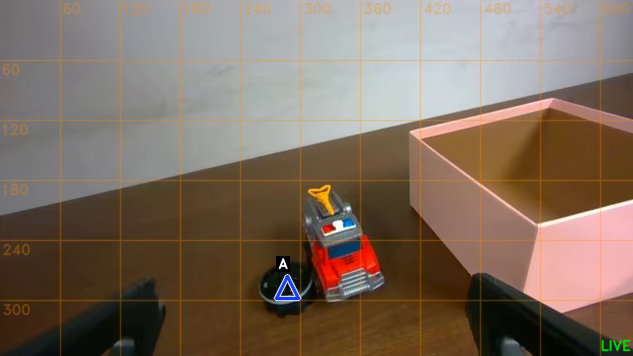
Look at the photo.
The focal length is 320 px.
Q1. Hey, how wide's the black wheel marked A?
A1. 5.2 centimeters.

